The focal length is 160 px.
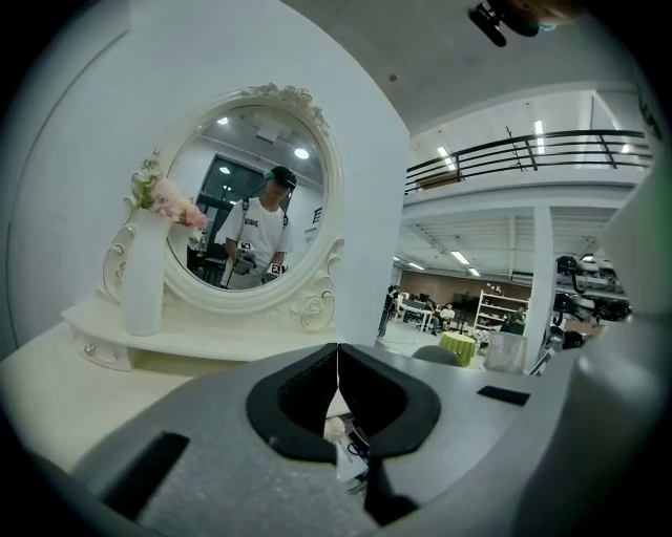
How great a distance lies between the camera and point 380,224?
25.61 inches

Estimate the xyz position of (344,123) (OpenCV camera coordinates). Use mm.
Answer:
(35, -549, 482)

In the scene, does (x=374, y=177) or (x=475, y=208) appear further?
(x=475, y=208)

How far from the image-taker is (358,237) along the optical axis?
0.577 metres

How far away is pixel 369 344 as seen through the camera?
0.685 meters

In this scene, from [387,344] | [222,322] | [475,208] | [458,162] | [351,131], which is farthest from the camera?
[387,344]

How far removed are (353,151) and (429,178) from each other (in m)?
3.136

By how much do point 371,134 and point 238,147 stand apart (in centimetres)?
55.0

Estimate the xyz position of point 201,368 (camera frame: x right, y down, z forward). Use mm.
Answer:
(-315, 240, 265)

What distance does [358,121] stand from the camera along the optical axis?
52.2 cm

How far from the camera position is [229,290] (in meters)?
0.353

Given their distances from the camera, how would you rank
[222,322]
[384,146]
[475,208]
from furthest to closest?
[475,208] > [384,146] > [222,322]

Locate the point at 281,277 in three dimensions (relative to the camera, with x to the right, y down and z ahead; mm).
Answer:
(-148, 30, 422)

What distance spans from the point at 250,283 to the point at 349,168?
50.0cm

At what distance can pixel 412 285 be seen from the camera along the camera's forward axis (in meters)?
5.489

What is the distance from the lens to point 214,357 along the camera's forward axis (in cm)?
24.4

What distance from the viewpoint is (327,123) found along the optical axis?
0.425m

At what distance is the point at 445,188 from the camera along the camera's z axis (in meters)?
2.112

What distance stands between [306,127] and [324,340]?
70.3 centimetres

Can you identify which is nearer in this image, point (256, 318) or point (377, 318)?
point (256, 318)

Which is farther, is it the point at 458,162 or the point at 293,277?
the point at 458,162

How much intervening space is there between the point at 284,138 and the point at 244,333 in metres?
0.570

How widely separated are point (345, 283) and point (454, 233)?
3.857 metres
